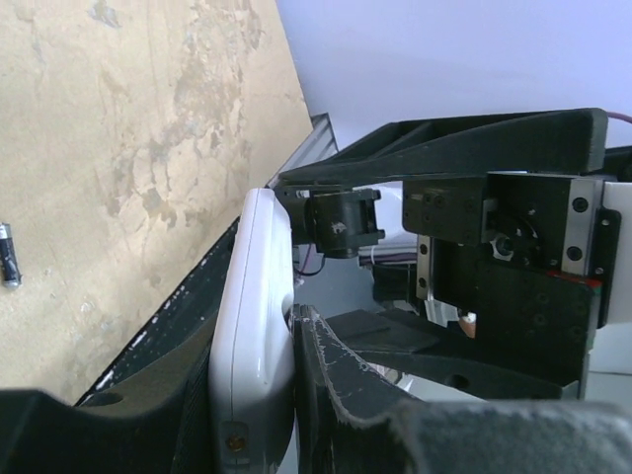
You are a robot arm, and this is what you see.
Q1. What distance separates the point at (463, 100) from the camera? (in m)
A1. 0.691 m

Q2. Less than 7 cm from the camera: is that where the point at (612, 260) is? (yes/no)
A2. no

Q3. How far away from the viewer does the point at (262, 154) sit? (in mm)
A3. 590 mm

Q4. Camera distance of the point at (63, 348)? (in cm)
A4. 30.8 cm

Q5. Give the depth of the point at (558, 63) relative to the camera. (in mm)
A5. 622 mm

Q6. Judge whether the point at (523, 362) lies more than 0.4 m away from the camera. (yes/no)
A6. no

